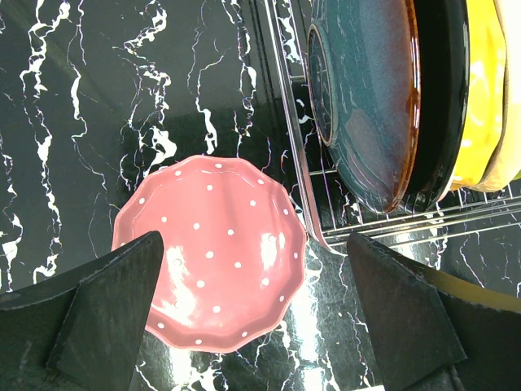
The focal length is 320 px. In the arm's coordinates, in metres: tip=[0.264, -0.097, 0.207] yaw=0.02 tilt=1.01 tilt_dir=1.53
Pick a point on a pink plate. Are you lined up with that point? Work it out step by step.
Pink plate: pixel (226, 221)
Where the gripper would land, going straight down: (241, 241)
Error right in the picture ≈ -0.016 m
Error up in the picture ≈ 0.020 m
Picture right, in the arm's axes = (cos(yaw), sin(yaw)) = (cos(0.02), sin(0.02)) = (1.000, 0.020)
Picture up, in the arm's axes = (-sin(yaw), cos(yaw)) = (-0.020, 1.000)
Move = error right × picture right + error up × picture up = -0.016 × (1.000, 0.020) + 0.020 × (-0.020, 1.000) = (-0.016, 0.020) m
Goal = tip + move = (0.264, -0.097) + (-0.016, 0.020) = (0.248, -0.077) m
Length of the move = √((-0.016)² + 0.020²) = 0.026 m
Lined up (within 0.02 m)? 0.026 ≥ 0.02, so no
